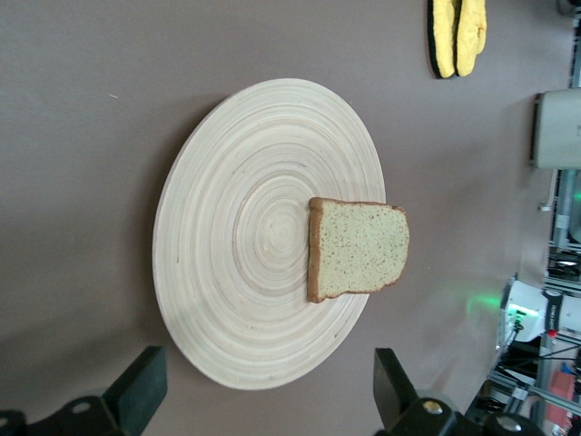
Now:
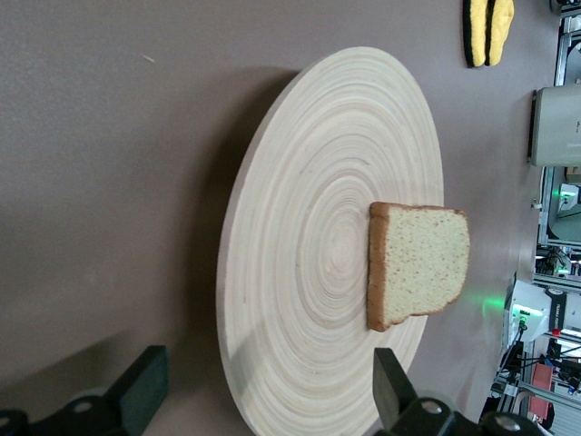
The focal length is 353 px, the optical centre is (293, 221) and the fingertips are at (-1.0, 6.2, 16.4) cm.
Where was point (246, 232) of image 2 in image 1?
[177, 213]
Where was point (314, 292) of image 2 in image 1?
[251, 265]
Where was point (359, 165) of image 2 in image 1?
[296, 167]
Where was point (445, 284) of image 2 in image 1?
[382, 269]
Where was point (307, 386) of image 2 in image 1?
[241, 335]
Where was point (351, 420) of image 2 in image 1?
[283, 368]
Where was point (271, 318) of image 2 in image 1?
[206, 280]
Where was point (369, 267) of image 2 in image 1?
[309, 250]
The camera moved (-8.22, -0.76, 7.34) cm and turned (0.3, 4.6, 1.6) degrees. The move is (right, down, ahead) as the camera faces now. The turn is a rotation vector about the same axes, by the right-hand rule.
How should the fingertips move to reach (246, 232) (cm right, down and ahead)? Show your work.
Same point in image 1: (177, 213)
Lens distortion: small
Corrected for the turn = (177, 213) rotated by (-0.3, -4.6, -1.6) degrees = (145, 218)
Disparity in x = 145 - 246 = -101 px
Pixels from centre = 145 - 293 = -148 px
Depth = (focal length * move right - pixels from centre * move ahead) / disparity = (353 * (-8.22) - (-148) * 7.34) / (-101) = (-2901.66 - (-1086.32)) / (-101) = -1815.34 / (-101) = 18.0 cm
Right of the camera = (x - centre x) * depth / focal length = (246 - 293) * 18.0 / 353 = -2.4 cm
Down from the camera = (y - centre y) * depth / focal length = (232 - 221) * 18.0 / 353 = 0.6 cm
From the fingertips = (right, down, depth) - fingertips = (-2.4, 0.6, 18.0) - (-1.0, 6.2, 16.4) = (-1.4, -5.6, 1.6) cm
Would the fingertips close on that exact spot? no
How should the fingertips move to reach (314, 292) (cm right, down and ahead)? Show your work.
Same point in image 1: (251, 265)
Lens distortion: small
Corrected for the turn = (251, 265) rotated by (-0.3, -4.6, -1.6) degrees = (223, 269)
Disparity in x = 223 - 314 = -91 px
Pixels from centre = 223 - 293 = -70 px
Depth = (focal length * move right - pixels from centre * move ahead) / disparity = (353 * (-8.22) - (-70) * 7.34) / (-91) = (-2901.66 - (-513.8)) / (-91) = -2387.86 / (-91) = 26.2 cm
Right of the camera = (x - centre x) * depth / focal length = (314 - 293) * 26.2 / 353 = 1.6 cm
Down from the camera = (y - centre y) * depth / focal length = (292 - 221) * 26.2 / 353 = 5.3 cm
From the fingertips = (right, down, depth) - fingertips = (1.6, 5.3, 26.2) - (-1.0, 6.2, 16.4) = (2.6, -0.9, 9.8) cm
Would the fingertips close on that exact spot? no
